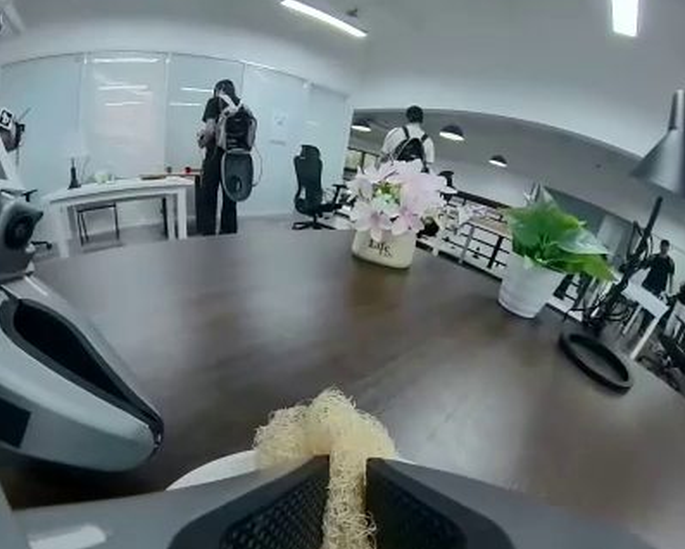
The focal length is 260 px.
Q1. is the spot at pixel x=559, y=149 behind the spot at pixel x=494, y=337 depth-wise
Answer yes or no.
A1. Yes.

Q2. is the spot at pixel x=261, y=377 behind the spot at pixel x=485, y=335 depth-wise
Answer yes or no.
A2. No.

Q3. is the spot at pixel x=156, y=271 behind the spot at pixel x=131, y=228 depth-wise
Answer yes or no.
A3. No.

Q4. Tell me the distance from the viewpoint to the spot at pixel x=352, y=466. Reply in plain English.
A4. About 9.0 centimetres from the camera.

